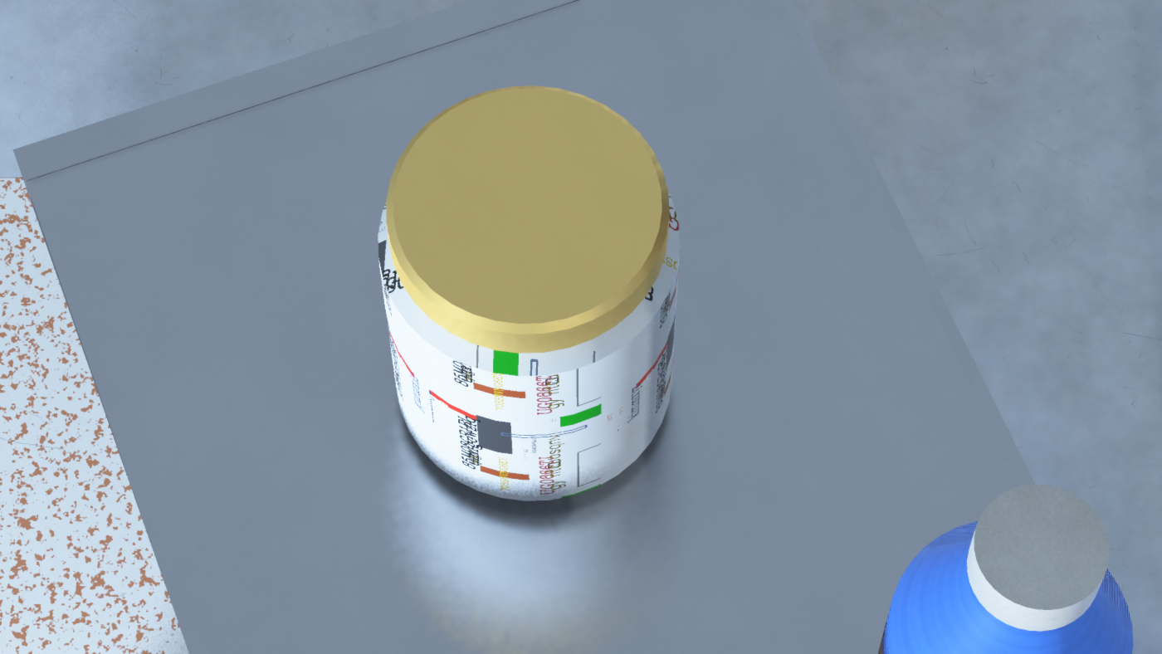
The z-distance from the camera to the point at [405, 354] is 79.1 cm.
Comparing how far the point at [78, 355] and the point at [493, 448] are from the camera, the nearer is the point at [493, 448].
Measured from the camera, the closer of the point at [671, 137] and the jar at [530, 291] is the jar at [530, 291].
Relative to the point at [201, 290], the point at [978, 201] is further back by 175.1 cm.
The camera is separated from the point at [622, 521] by 83.8 cm.
